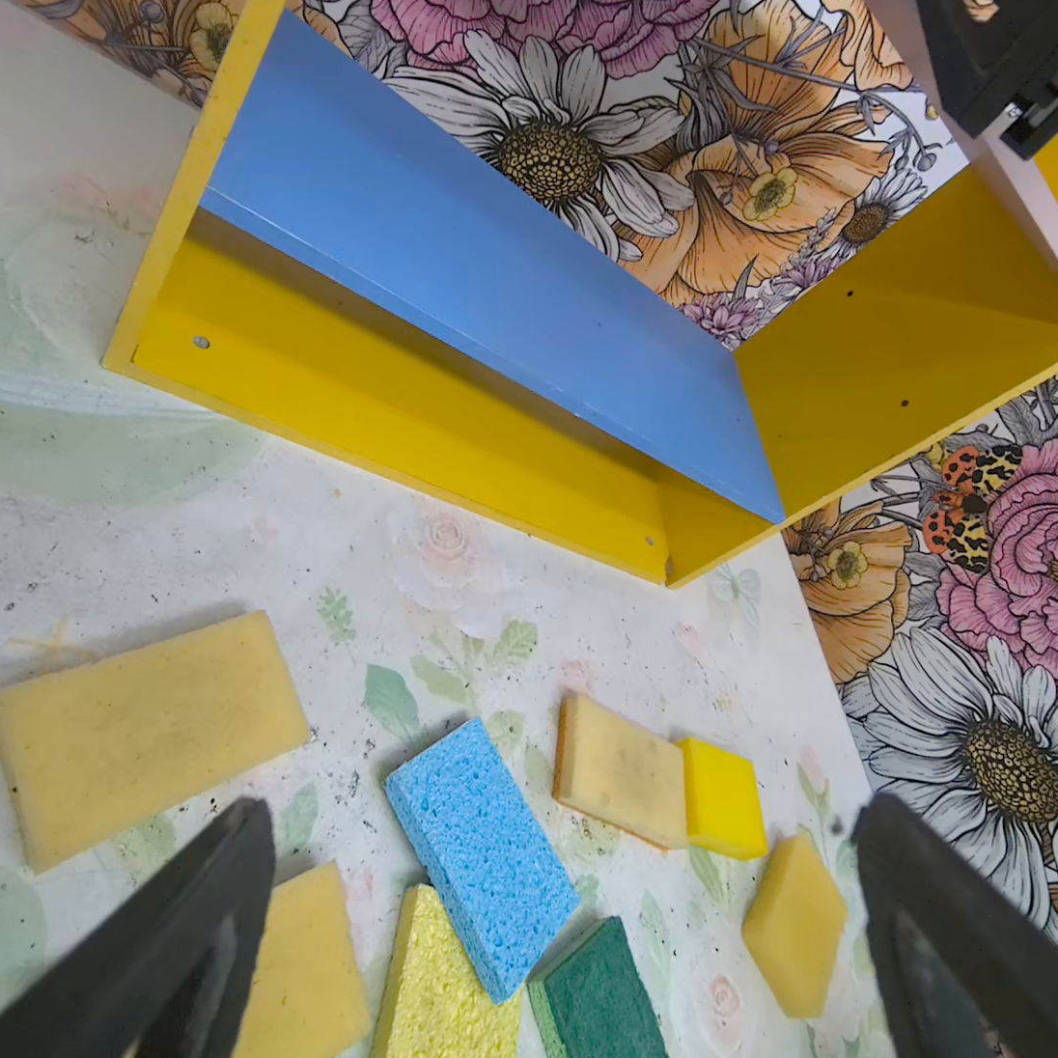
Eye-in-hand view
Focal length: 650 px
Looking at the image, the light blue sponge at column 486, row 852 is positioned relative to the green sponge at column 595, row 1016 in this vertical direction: up.
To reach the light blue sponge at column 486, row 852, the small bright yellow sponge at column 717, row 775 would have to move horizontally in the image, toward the left.
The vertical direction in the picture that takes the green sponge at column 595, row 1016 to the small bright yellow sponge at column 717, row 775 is up.
